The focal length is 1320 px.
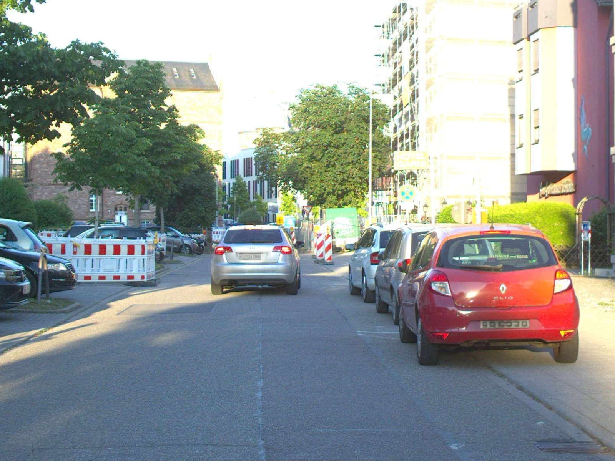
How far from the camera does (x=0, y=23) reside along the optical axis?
2186 cm

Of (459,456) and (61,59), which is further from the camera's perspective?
(61,59)

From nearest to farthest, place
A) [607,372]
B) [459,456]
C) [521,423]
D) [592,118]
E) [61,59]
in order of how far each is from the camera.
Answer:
[459,456]
[521,423]
[607,372]
[61,59]
[592,118]

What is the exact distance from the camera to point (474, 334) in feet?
44.5

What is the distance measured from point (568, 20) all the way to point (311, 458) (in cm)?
4501

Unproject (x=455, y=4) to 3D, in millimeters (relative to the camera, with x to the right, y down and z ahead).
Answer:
(7723, -11704, 68702)

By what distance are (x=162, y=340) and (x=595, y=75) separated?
36879 millimetres

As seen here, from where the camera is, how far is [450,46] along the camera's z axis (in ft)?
221

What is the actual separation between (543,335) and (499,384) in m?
0.98

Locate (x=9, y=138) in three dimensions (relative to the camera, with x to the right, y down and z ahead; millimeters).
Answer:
(-5369, -1653, 23634)

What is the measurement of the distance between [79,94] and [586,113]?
33040mm

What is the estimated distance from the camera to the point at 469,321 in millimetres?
13540

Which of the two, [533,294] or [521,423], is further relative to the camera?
[533,294]

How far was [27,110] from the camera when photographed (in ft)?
72.5

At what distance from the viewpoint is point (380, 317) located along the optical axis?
2140 centimetres

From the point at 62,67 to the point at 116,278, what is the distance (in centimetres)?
1039

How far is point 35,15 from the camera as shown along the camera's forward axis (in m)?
22.4

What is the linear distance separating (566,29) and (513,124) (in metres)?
18.3

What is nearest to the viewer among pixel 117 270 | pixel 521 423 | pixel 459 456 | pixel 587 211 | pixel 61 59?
pixel 459 456

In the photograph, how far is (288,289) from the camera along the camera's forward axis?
2628cm

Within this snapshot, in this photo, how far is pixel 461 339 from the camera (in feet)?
43.9

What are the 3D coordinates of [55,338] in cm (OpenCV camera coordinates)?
(-340, 145, 1776)
